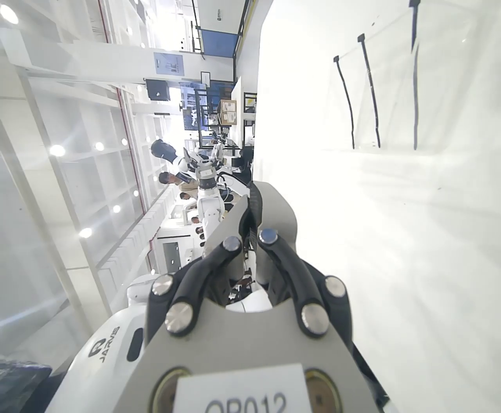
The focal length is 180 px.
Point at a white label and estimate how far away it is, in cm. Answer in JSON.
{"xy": [277, 389], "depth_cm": 4.4}
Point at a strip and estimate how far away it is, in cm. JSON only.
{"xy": [336, 59], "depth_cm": 23.6}
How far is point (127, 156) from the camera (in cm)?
465.5
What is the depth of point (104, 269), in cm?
390.2
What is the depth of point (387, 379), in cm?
20.4
